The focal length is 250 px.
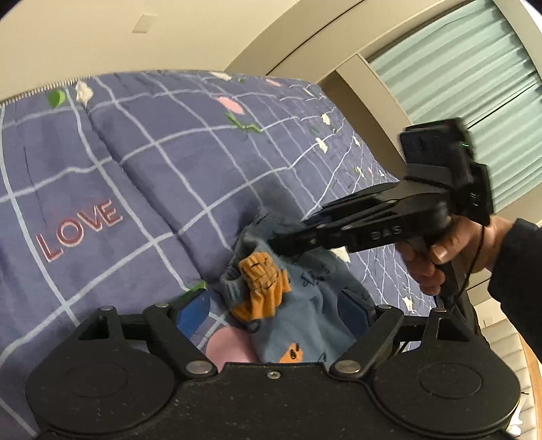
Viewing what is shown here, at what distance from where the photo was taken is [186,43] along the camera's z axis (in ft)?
3.321

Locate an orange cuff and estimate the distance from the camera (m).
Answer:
[264, 280], 0.159 m

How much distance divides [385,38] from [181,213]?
6.426ft

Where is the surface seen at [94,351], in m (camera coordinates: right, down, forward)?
(-0.054, 0.036, 0.055)

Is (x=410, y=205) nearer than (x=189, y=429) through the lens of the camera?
No

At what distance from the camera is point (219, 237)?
189 mm

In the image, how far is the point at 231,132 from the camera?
0.873ft

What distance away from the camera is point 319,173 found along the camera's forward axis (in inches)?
16.68

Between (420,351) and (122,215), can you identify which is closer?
(420,351)

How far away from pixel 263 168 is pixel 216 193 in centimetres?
9.2

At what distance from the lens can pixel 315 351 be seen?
18.3 centimetres

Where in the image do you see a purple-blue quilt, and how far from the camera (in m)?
[169,162], 0.182 m

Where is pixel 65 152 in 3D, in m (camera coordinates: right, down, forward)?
(-0.136, -0.052, 0.116)

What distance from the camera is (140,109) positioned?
0.184 m

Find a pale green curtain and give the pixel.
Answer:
(474,85)

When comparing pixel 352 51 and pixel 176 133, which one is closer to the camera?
pixel 176 133

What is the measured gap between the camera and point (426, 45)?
1.374 meters

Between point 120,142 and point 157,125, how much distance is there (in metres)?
0.043

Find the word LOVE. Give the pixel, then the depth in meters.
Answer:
[79, 230], 0.112 meters

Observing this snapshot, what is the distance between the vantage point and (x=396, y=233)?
0.538ft

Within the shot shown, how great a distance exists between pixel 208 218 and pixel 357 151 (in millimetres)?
821
